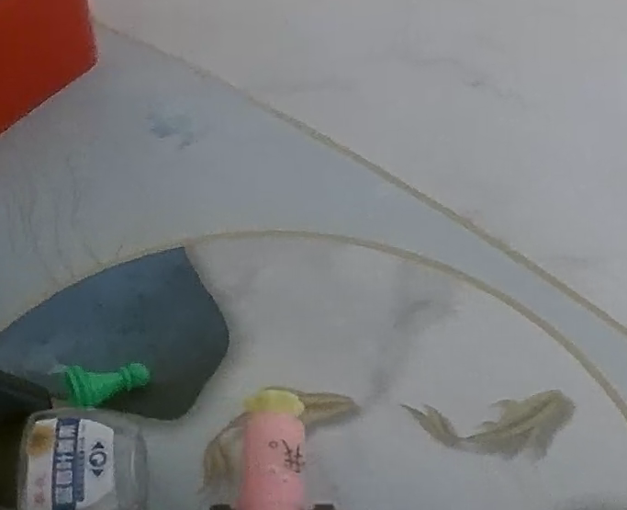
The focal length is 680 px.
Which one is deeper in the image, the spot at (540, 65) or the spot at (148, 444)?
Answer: the spot at (540, 65)
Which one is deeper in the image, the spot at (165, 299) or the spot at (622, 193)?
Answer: the spot at (622, 193)
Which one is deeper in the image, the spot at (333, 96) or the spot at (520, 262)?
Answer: the spot at (333, 96)
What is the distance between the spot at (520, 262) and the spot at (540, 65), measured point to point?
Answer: 15.6 centimeters
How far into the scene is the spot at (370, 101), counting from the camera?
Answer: 31.9 centimeters
